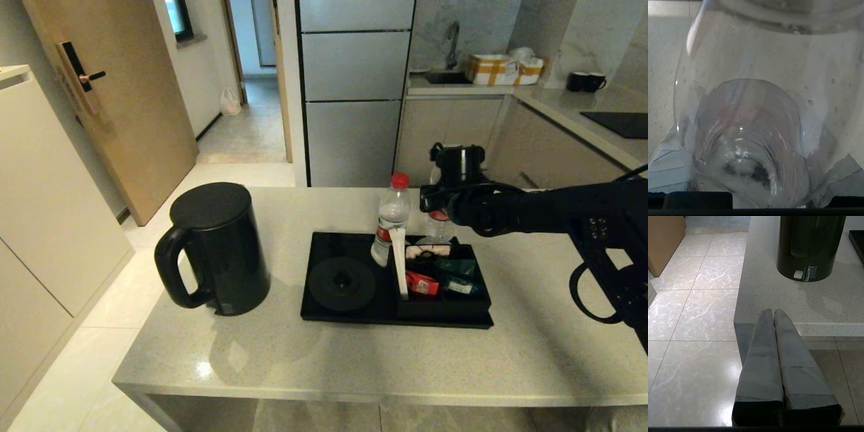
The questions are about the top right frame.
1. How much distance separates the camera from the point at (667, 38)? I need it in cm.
About 26.0 cm.
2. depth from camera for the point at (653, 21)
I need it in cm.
Looks like 26.0 cm.
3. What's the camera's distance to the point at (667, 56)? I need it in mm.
I'd estimate 250 mm.
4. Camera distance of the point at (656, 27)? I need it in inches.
Roughly 10.2 in.
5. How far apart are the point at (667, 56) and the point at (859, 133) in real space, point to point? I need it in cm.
Just about 26.7 cm.
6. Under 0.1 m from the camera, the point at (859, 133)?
No.
